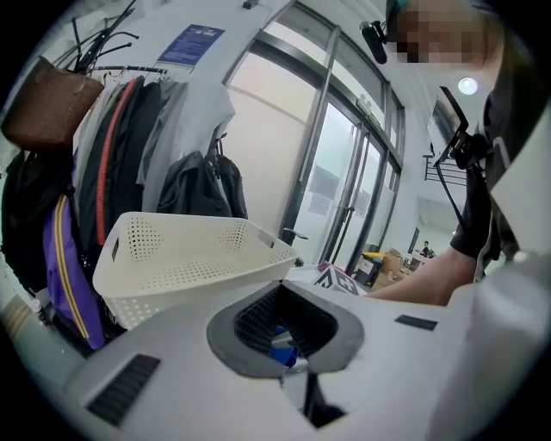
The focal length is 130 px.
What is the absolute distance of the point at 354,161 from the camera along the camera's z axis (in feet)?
4.927

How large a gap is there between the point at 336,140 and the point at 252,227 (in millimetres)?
1560

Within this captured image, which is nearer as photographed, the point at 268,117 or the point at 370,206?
the point at 268,117

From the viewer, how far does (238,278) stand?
17.6 centimetres

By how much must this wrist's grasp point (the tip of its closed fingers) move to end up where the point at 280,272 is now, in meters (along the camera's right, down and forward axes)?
(-0.003, 0.064, 0.152)

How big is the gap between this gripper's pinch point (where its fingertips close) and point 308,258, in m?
1.668

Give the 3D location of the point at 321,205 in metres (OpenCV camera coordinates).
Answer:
(0.520, -0.143, 1.499)

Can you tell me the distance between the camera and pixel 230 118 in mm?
547

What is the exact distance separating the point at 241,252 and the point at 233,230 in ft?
0.283

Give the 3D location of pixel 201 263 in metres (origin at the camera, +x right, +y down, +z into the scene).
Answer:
(-0.227, 0.139, 0.343)

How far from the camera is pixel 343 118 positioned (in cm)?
134.1

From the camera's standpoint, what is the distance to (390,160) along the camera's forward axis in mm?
1983

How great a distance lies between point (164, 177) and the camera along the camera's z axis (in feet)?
1.261

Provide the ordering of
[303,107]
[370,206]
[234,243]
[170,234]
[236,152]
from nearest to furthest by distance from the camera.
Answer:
[170,234]
[234,243]
[236,152]
[303,107]
[370,206]

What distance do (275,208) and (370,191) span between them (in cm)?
171.8

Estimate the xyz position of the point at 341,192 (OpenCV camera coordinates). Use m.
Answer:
(0.829, -0.326, 1.585)

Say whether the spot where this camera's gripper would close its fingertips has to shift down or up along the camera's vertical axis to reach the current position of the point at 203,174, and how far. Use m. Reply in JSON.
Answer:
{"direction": "up", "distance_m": 0.214}

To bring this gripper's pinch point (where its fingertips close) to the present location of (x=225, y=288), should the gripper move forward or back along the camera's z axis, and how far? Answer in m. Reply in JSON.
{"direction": "forward", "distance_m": 0.053}

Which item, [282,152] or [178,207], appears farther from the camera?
[282,152]

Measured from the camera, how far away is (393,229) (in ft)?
7.668

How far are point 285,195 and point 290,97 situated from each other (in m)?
1.039

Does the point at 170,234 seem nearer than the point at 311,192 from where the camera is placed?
Yes

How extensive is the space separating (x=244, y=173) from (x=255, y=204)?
296 mm

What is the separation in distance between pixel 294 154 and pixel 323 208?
722 mm

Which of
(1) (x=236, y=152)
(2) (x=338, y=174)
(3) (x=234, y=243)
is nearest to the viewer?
(3) (x=234, y=243)

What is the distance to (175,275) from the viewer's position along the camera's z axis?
0.877ft

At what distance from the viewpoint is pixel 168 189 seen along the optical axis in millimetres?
427
